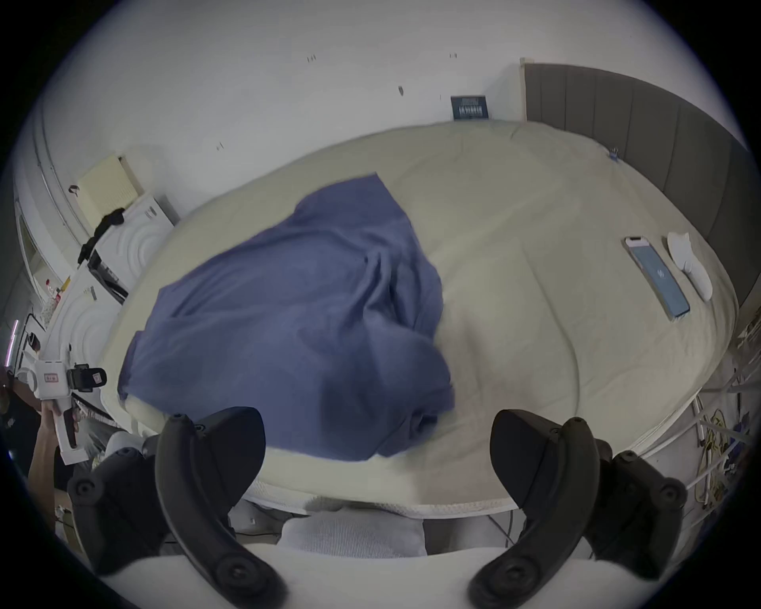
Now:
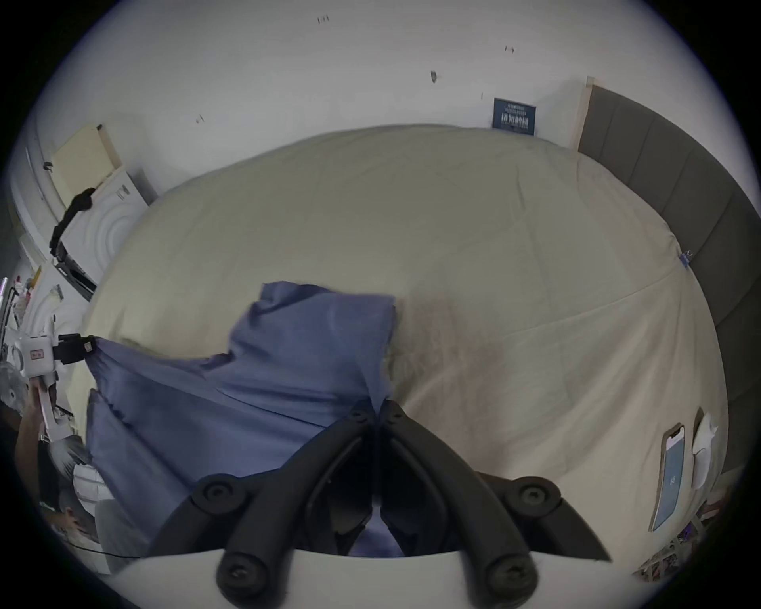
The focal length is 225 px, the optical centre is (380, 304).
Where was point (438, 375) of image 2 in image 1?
[413, 208]
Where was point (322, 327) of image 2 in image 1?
[348, 201]
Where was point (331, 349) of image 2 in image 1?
[354, 206]
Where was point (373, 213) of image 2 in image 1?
[369, 170]
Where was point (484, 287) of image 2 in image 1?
[435, 179]
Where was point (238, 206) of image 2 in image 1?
[273, 191]
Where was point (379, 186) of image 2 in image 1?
[371, 160]
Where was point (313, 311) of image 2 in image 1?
[342, 199]
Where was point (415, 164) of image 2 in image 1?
[392, 147]
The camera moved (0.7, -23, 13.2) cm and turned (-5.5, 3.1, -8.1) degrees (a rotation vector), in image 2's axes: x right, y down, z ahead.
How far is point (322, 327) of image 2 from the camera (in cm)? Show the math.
Match in image 1: (348, 201)
Lens distortion: too large to triangulate
Depth ≈ 19.4 cm
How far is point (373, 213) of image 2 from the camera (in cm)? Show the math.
Match in image 1: (369, 170)
Lens distortion: too large to triangulate
Depth ≈ 30.1 cm
